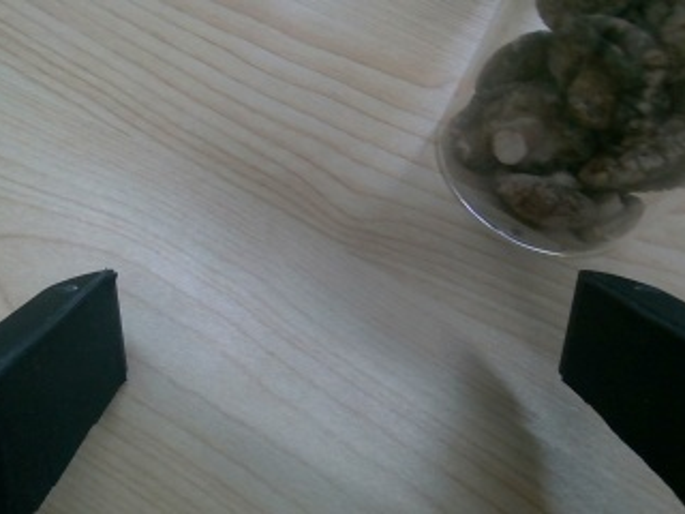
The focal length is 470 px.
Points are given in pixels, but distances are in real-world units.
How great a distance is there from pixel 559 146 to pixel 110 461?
0.116 m

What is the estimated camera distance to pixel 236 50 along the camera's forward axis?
14.9cm

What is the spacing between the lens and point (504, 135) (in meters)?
0.117

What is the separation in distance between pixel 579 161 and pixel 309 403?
8.2 centimetres

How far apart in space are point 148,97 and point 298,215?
2.31 inches

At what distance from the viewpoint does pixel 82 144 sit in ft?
0.390

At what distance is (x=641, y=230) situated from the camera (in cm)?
14.4

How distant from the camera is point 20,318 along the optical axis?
0.062 m

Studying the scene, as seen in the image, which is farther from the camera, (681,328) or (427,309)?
(427,309)

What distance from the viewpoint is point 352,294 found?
113 millimetres

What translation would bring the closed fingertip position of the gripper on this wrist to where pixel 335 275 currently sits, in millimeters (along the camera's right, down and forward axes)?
(-1, -2, 2)

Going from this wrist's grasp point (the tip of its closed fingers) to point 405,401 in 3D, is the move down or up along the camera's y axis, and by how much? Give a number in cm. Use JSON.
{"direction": "down", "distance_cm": 2.5}

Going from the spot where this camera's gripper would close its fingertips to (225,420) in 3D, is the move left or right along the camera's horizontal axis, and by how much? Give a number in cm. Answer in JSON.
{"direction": "left", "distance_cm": 2.3}

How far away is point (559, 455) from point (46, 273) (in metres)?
0.121

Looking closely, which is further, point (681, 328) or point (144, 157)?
point (144, 157)

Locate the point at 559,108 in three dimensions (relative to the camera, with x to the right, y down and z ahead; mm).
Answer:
(47, -33, 105)

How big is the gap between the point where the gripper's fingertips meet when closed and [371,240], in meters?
0.016

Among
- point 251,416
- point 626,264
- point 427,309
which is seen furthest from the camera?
point 626,264

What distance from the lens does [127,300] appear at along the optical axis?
0.101m

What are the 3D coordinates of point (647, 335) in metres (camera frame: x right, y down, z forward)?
(0.045, 0.012, 0.073)

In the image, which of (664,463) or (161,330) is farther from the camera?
(161,330)

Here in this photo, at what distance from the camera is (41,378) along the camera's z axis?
5.9cm

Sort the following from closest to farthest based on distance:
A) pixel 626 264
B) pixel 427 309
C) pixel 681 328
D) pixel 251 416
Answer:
1. pixel 681 328
2. pixel 251 416
3. pixel 427 309
4. pixel 626 264

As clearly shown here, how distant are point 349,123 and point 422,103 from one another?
0.027 metres

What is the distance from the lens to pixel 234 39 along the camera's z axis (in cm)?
15.2

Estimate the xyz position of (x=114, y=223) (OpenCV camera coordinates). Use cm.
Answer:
(-5.6, -0.8, 11.0)

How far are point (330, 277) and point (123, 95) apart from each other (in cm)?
8.2
